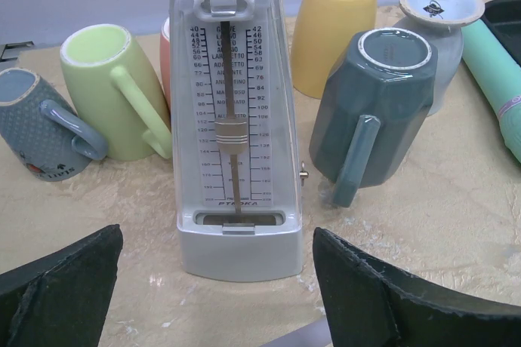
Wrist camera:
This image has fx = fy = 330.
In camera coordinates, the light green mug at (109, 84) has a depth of 25.1 centimeters.
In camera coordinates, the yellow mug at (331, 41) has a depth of 29.7 centimeters.
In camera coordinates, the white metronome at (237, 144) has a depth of 15.9 centimeters.
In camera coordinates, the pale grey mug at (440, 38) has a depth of 27.0 centimeters.
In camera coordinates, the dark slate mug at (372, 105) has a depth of 21.9 centimeters.
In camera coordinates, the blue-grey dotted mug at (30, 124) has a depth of 26.1 centimeters.
